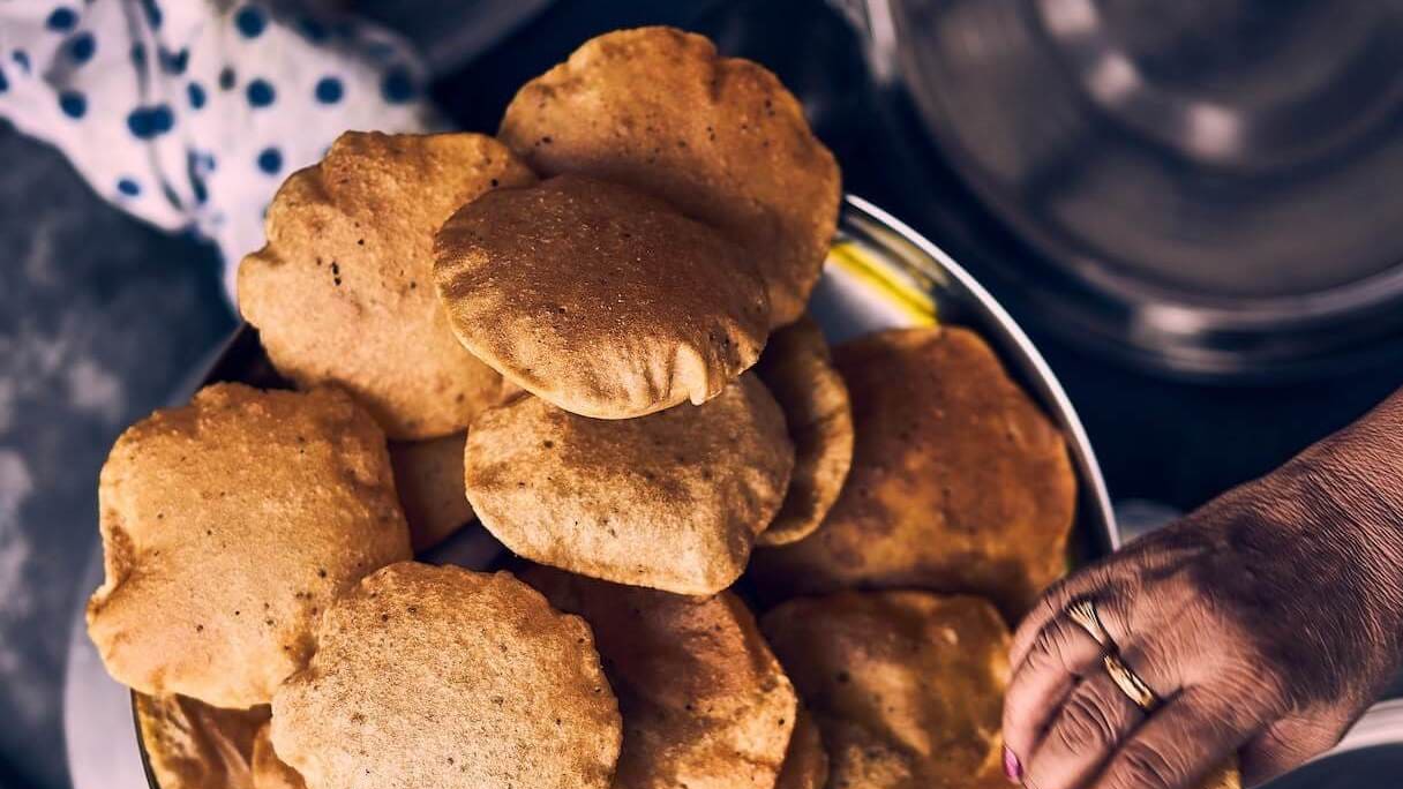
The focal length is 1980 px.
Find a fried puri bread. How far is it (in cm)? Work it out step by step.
Location: (449, 728)
Endpoints: (279, 693), (615, 759)
Size in pixels = sqrt((615 - 279)^2 + (759 - 693)^2) = 342 px
True size: about 10.5 cm
Depth = focal length * true size / size in pixels = 1980 * 10.5 / 342 = 60.8 cm
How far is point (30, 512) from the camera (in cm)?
79.8
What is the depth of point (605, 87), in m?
0.654
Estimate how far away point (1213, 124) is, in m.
0.750
